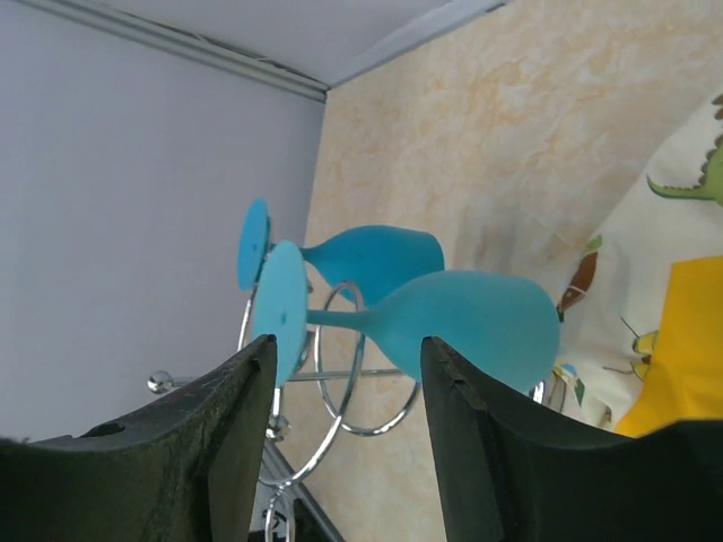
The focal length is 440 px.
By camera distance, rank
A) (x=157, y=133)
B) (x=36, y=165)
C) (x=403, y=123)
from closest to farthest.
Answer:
(x=403, y=123), (x=36, y=165), (x=157, y=133)

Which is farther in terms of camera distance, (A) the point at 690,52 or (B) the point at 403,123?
(B) the point at 403,123

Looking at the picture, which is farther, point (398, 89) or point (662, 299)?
point (398, 89)

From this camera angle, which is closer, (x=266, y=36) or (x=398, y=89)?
(x=398, y=89)

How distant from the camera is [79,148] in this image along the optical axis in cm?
71.2

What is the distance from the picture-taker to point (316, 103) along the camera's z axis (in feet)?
2.933

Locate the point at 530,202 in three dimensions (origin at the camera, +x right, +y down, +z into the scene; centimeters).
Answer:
(15.9, -6.8, 41.5)

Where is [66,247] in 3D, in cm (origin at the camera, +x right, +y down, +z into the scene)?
(-48.6, -4.4, 72.1)

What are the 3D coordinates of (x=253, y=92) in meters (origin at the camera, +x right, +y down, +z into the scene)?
(-0.204, -0.345, 0.832)

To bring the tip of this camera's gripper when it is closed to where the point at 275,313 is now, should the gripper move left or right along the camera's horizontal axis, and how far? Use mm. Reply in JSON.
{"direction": "left", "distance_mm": 40}

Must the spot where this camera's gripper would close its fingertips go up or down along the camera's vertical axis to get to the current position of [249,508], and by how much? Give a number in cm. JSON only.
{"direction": "down", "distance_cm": 3.6}

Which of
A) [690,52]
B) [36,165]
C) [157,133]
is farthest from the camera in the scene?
[157,133]

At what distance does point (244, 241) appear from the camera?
1.209 ft

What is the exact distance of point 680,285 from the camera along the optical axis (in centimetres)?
25.5

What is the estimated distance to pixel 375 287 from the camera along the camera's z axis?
0.374 metres

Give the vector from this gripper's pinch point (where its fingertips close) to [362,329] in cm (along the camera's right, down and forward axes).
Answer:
(0.4, 1.0, 9.8)

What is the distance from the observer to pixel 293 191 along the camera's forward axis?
2.937 feet

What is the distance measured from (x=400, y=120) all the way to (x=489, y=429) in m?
0.596

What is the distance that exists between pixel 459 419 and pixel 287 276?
14.1 centimetres

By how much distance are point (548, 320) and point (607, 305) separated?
6.4cm

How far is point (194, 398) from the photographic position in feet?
0.282

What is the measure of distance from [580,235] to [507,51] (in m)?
0.221

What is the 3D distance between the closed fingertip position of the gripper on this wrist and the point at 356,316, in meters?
0.097

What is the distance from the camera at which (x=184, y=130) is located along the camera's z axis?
2.570 feet

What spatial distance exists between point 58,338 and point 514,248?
0.735 m

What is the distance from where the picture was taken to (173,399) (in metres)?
0.086

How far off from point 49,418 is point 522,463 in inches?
35.58
